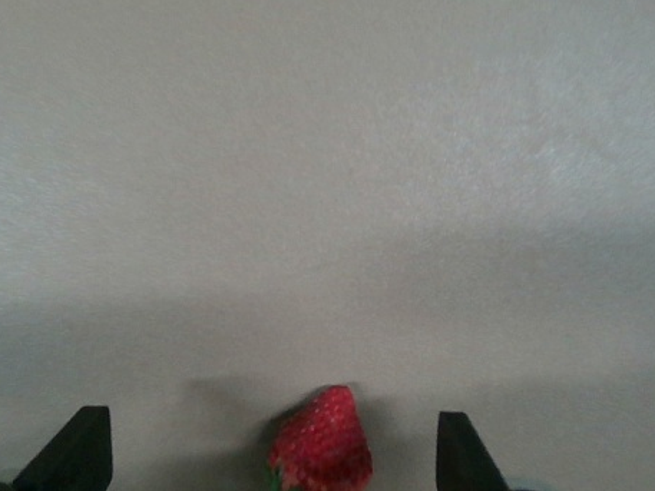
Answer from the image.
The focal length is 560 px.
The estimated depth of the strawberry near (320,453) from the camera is 156 millimetres.
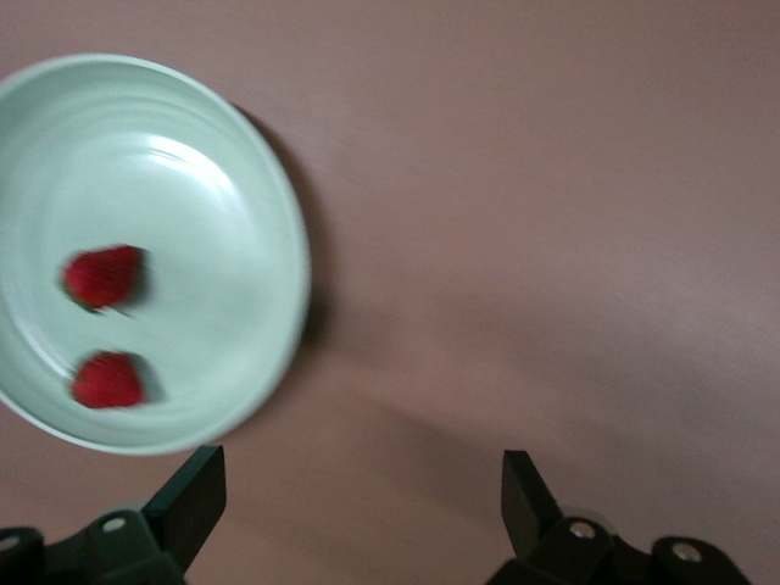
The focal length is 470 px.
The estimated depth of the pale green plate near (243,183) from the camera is 238 millimetres.
